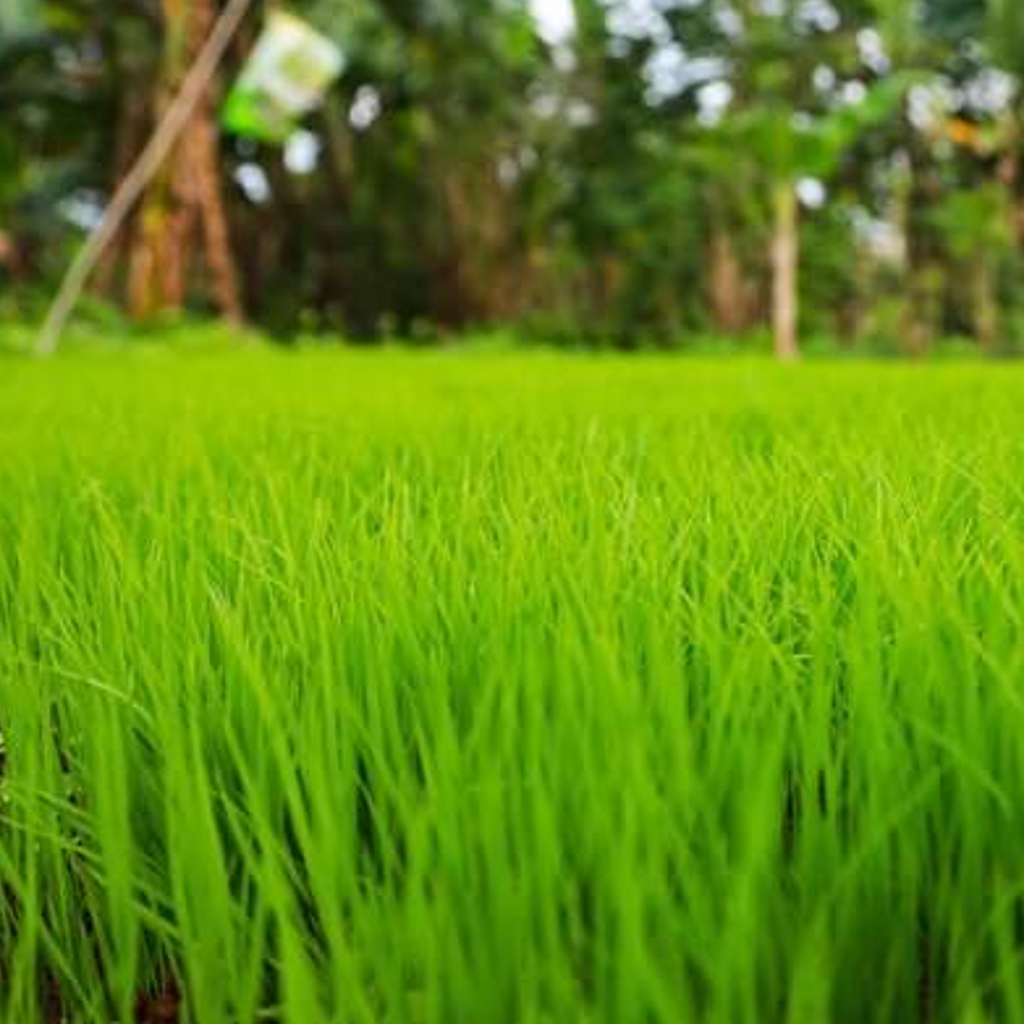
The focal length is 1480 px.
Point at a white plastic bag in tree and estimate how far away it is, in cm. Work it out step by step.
Pixel: (281, 79)
Edges: (242, 134), (315, 30)
Size in the image = √((315 - 242)² + (134 - 30)²) = 127 px
Real size ≈ 41.1 cm
Distance from the camera = focal length · real size / size in the image = 1480 · 41.1 / 127 = 479.0 cm
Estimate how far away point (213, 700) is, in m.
1.609
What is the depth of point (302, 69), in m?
4.761
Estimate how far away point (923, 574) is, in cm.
161.6
